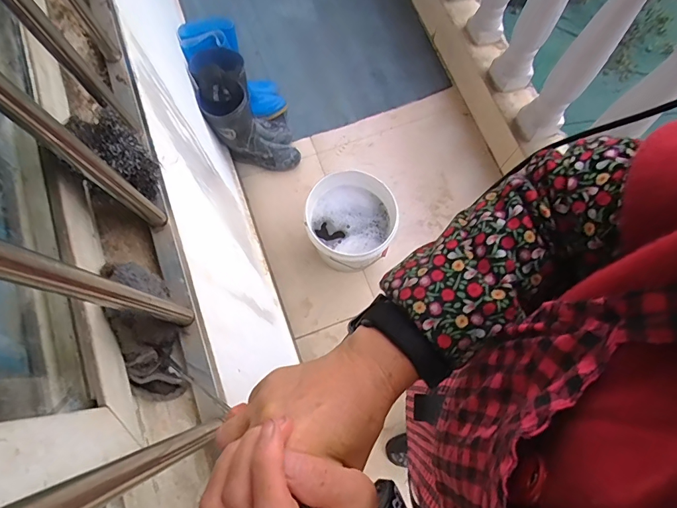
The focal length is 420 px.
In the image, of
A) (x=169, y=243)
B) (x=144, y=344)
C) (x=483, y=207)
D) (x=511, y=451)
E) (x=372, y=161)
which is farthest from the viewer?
(x=372, y=161)

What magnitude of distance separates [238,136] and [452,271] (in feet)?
3.67

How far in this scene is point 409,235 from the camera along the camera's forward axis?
1.44 metres

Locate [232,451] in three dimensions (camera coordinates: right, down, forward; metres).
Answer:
(-0.062, 0.114, 0.241)

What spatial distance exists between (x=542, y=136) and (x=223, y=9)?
4.876 ft

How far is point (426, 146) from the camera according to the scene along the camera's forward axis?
1.56m

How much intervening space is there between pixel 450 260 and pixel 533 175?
0.309ft

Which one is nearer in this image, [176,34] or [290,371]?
[290,371]

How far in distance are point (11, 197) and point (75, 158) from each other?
0.484 feet

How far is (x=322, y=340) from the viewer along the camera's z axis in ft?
4.41

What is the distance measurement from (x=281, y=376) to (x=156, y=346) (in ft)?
0.62

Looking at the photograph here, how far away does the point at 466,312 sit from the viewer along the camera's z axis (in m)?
0.28

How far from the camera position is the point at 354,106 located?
5.369ft

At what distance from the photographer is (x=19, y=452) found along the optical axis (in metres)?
0.25

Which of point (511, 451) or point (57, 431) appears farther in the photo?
point (57, 431)

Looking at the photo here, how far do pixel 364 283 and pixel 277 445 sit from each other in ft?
3.91

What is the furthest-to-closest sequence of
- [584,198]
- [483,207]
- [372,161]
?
[372,161], [483,207], [584,198]

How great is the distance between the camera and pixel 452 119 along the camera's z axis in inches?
62.53

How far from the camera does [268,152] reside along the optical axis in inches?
56.80

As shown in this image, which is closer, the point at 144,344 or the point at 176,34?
the point at 144,344

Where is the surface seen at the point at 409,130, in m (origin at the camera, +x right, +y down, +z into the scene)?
(0.269, -0.467, 1.573)

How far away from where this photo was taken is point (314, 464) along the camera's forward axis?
0.777 feet

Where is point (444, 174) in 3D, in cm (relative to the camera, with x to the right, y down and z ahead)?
(39.0, -29.3, 152.7)
